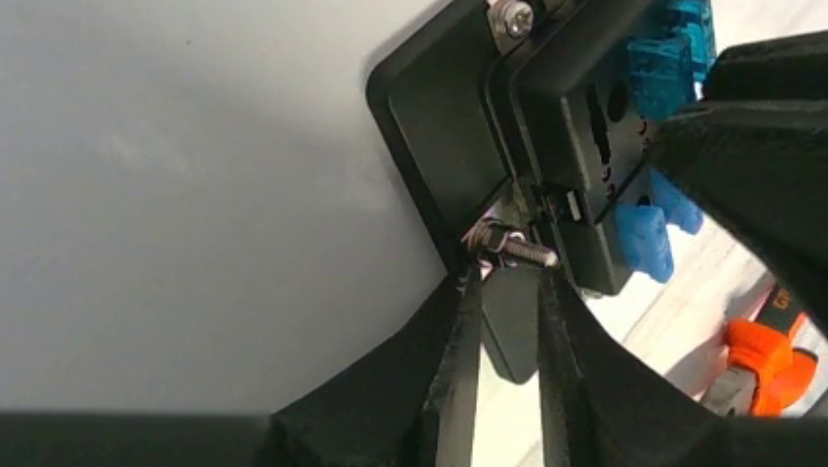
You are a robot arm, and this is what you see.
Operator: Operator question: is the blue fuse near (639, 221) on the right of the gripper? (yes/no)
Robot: yes
